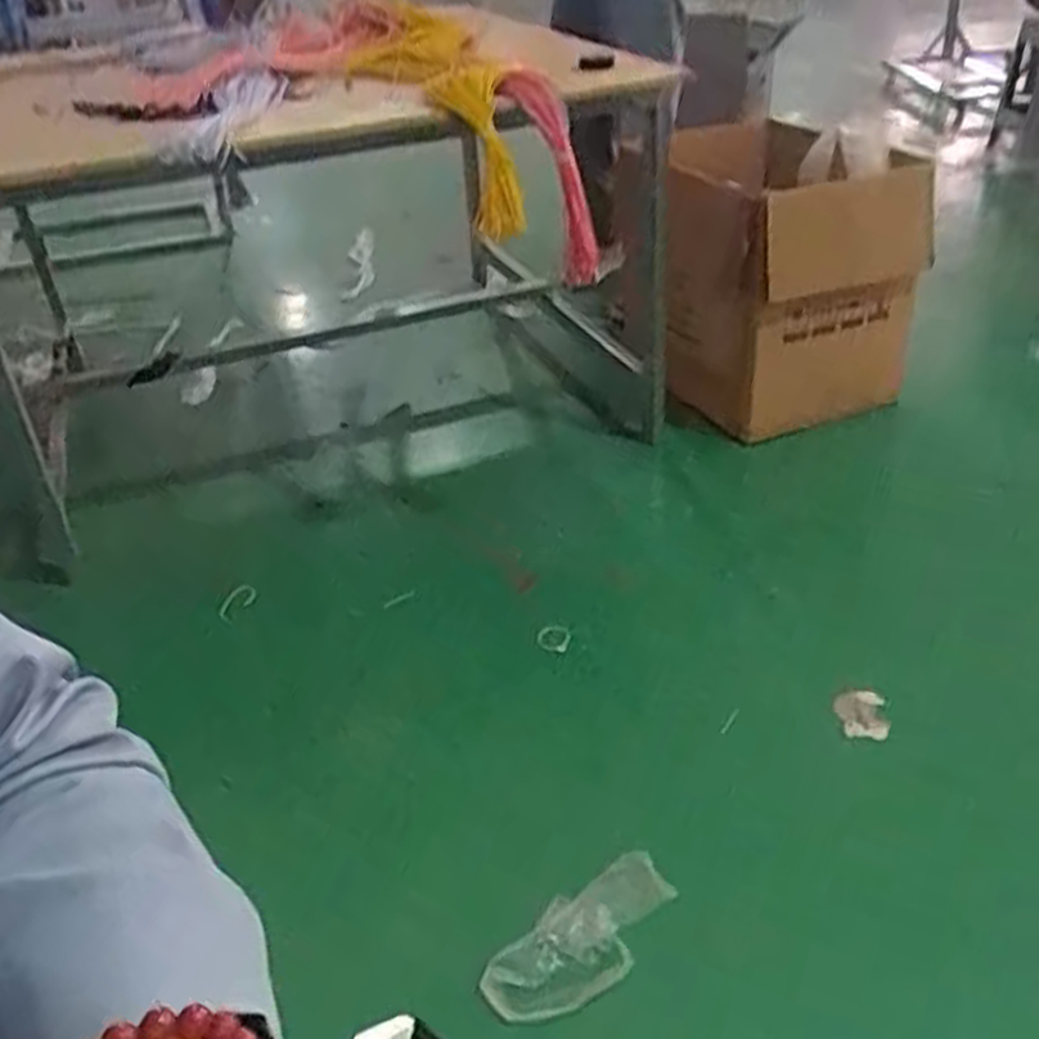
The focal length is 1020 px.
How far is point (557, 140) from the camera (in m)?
1.46
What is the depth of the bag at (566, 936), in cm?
111.2
